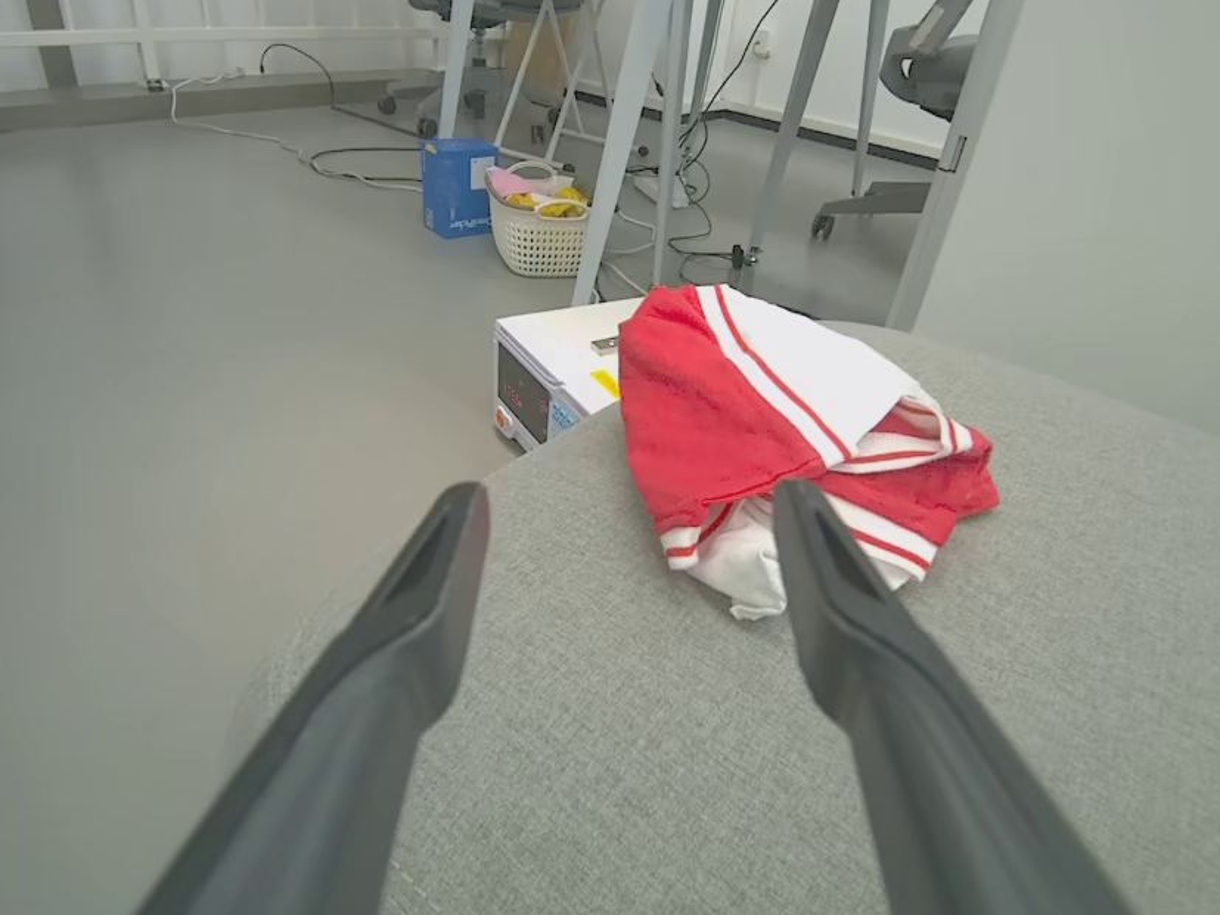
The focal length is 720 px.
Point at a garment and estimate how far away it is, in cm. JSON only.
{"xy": [795, 419], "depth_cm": 28.9}
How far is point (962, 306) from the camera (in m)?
0.739
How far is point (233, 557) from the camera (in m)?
0.815
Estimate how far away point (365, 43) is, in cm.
267.6
